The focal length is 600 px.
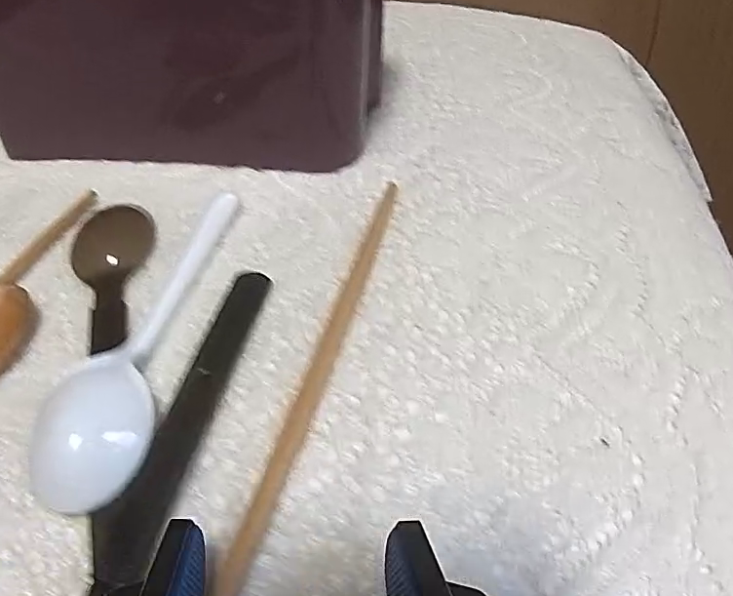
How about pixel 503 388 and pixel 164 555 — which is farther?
pixel 503 388

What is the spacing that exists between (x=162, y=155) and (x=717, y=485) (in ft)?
0.773

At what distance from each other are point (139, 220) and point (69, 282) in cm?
3.6

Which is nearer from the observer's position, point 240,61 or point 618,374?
point 618,374

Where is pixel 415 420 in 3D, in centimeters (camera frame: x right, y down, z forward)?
(1.3, 3.1, 15.3)

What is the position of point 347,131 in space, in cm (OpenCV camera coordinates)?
(-0.6, -6.4, 22.6)

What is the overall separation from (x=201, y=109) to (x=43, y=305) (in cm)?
9.6

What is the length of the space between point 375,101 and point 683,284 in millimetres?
158

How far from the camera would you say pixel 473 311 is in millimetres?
182

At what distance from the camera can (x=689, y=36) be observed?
39.2cm

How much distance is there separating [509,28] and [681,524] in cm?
34.0

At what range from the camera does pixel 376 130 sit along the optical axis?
0.260 metres

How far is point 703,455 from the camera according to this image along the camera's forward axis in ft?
0.482

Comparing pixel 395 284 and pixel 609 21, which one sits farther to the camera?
pixel 609 21

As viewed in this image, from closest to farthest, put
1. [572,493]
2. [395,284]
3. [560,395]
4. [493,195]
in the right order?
[572,493] < [560,395] < [395,284] < [493,195]

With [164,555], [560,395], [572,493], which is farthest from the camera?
[560,395]

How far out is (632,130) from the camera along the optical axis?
276 millimetres

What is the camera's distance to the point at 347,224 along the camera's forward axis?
8.31 inches

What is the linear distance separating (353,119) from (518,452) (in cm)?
13.9

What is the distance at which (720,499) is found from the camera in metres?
0.137

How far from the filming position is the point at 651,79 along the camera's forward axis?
409 mm

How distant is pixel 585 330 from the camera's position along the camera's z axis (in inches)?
7.03

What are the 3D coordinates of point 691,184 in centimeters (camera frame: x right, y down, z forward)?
(15.1, -5.6, 24.7)
